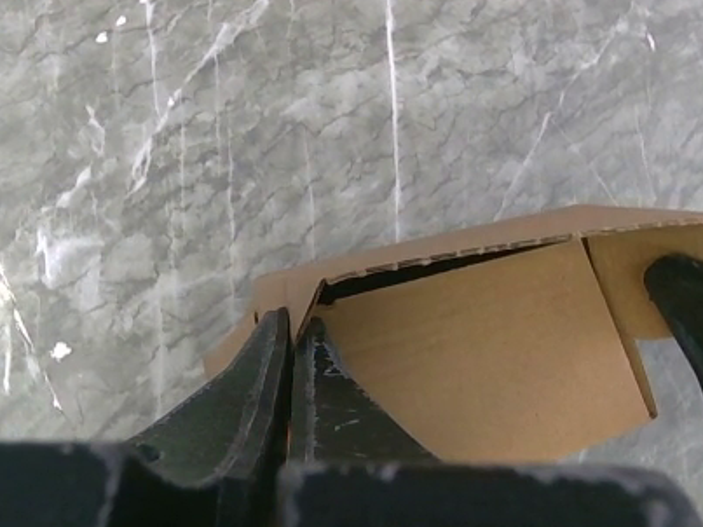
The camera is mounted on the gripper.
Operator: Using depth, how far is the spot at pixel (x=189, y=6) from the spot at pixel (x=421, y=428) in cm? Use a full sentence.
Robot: The direct distance between the spot at pixel (x=189, y=6) and the spot at pixel (x=421, y=428) works out to 19.5 cm.
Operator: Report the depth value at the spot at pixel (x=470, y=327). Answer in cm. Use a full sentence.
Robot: The distance between the lens and the spot at pixel (x=470, y=327) is 19.3 cm.
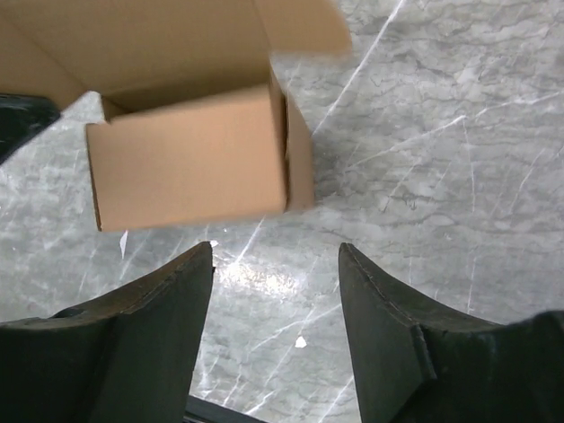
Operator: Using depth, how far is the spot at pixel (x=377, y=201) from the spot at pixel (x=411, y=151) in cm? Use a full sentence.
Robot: The direct distance between the spot at pixel (x=377, y=201) and the spot at pixel (x=411, y=151) works out to 4.4 cm.
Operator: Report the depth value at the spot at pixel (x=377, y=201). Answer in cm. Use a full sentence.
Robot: The distance between the lens and the spot at pixel (x=377, y=201) is 26.4 cm.
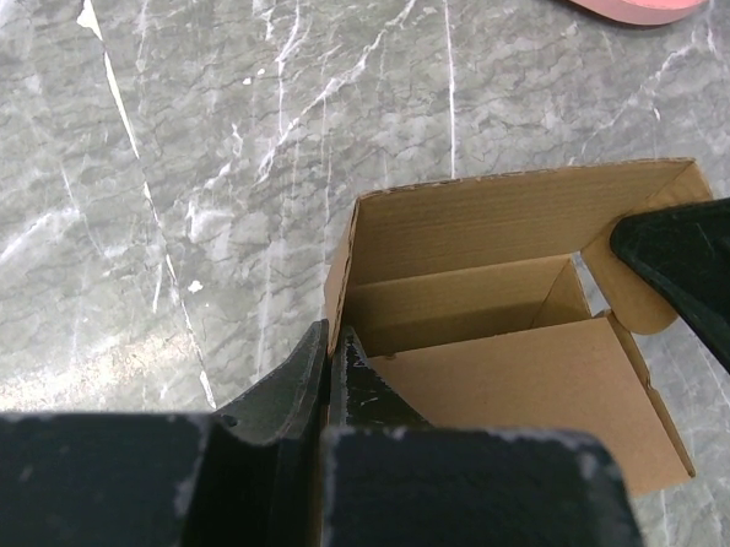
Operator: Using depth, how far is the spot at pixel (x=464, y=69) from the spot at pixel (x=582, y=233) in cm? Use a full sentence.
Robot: The direct distance between the spot at pixel (x=464, y=69) and the spot at pixel (x=582, y=233) works out to 18.1 cm.
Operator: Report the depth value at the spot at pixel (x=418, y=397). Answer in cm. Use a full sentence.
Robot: The distance between the lens and the spot at pixel (x=418, y=397) is 15.5 cm.
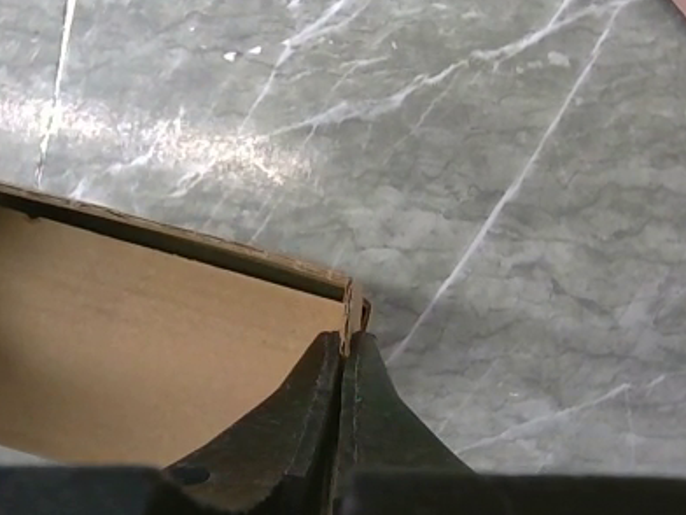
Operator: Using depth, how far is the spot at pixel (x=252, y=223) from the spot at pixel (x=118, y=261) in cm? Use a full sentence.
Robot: The direct distance between the spot at pixel (x=252, y=223) and the spot at pixel (x=118, y=261) works out to 10.4 cm.
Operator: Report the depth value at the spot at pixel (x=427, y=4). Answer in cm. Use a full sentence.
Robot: The distance between the lens and the spot at pixel (x=427, y=4) is 27.6 cm.
